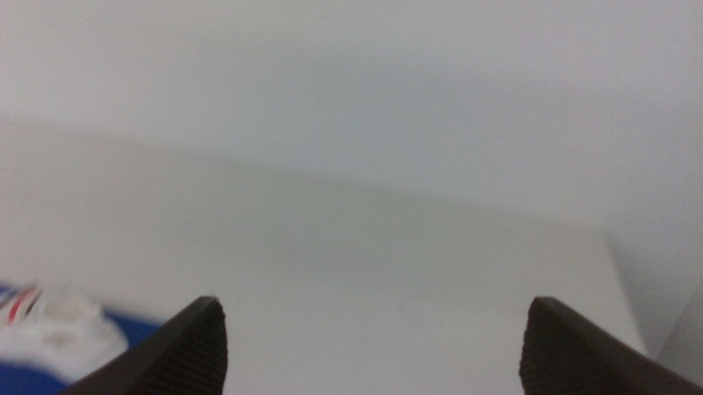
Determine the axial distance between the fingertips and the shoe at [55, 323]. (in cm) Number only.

22.0

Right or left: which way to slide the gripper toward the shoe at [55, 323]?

left

